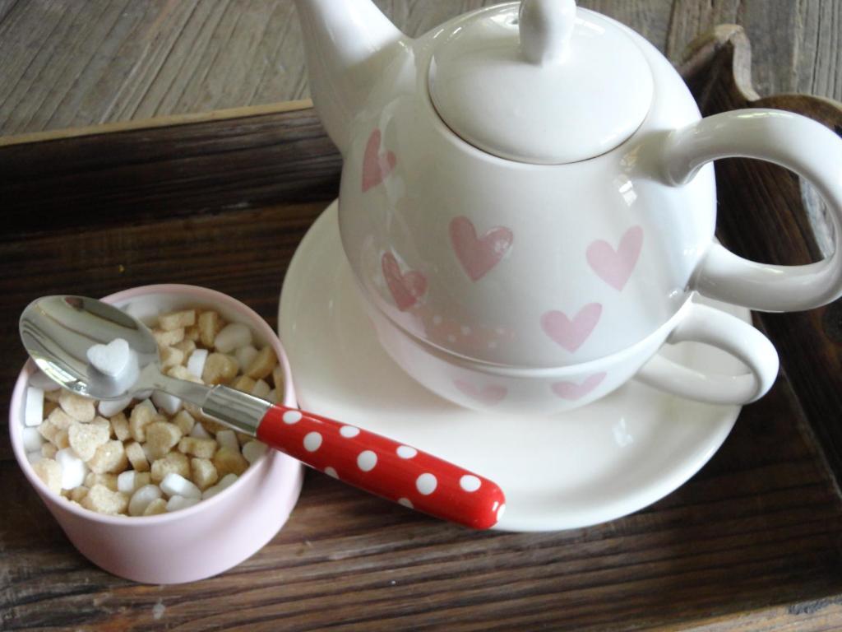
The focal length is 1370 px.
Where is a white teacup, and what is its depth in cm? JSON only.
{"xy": [599, 371], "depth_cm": 38.9}
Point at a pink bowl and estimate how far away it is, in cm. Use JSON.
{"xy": [199, 522], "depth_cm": 39.8}
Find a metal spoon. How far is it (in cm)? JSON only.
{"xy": [252, 414], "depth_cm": 40.7}
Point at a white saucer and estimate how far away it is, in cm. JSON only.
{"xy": [487, 445], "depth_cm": 43.5}
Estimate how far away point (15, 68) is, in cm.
54.4
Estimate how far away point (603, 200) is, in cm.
35.6
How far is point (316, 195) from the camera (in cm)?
51.2
